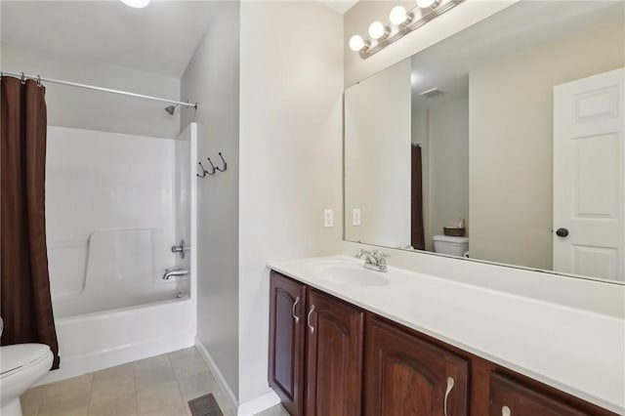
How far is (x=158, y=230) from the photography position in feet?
9.29

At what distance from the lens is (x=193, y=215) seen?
2328mm

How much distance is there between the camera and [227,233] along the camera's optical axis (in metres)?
1.70

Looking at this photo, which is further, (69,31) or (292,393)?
(69,31)

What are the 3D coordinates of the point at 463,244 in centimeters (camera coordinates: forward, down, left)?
(131, 18, -73)

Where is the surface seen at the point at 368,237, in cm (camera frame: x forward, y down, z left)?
(180, 20, -37)

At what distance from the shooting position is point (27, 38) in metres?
2.22

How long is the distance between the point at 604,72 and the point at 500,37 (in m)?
0.43

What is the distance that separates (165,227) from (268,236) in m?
1.80

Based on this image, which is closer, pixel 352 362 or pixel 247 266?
pixel 352 362

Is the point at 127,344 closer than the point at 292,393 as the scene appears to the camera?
No

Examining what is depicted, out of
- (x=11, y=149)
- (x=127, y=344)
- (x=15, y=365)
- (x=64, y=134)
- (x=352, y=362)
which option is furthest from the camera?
(x=64, y=134)

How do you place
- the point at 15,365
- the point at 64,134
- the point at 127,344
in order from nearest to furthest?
1. the point at 15,365
2. the point at 127,344
3. the point at 64,134

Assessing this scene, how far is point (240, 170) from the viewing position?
60.5 inches

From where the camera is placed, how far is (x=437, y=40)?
1.41 m

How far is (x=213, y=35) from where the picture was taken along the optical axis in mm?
1974

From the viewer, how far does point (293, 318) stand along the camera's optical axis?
1390 mm

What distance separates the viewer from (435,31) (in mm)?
1416

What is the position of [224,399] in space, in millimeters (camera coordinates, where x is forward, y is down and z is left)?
(1670, 1181, 544)

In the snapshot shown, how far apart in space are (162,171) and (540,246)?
3.12 meters

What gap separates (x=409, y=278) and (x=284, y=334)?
0.73 meters

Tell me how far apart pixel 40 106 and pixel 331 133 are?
6.48 ft

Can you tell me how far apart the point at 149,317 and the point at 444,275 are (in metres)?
2.17
